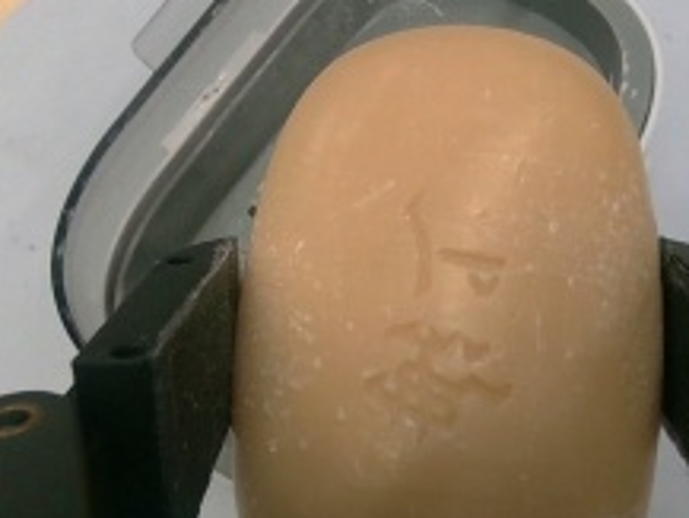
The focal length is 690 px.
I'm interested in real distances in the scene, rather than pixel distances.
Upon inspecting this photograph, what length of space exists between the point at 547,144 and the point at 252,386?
50mm

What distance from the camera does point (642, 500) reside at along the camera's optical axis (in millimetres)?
87

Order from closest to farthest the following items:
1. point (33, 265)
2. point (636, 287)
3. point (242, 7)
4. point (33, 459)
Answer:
point (33, 459) < point (636, 287) < point (242, 7) < point (33, 265)

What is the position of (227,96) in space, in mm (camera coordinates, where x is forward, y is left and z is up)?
(157, 25, 35)

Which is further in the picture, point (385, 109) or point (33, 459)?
point (385, 109)

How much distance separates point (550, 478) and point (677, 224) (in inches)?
4.74

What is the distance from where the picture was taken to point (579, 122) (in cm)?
9.3

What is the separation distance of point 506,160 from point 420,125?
12 mm

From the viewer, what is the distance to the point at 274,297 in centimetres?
9.2

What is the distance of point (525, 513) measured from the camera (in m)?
0.079

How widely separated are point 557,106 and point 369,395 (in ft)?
0.153

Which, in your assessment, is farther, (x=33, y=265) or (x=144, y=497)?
(x=33, y=265)

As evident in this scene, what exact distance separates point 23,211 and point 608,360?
168 mm

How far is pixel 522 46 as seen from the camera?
0.100 meters

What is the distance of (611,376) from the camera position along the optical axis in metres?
0.084

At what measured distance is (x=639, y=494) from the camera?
0.087m

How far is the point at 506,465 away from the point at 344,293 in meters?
0.029

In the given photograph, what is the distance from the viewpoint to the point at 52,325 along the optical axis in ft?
0.623

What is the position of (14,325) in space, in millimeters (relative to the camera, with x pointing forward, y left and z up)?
(191, 88, -18)

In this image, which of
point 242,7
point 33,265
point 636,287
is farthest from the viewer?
point 33,265

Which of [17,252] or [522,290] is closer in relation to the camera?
[522,290]

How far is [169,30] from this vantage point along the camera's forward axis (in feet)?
0.662

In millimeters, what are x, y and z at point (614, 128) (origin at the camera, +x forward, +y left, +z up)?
(96, -38, 18)
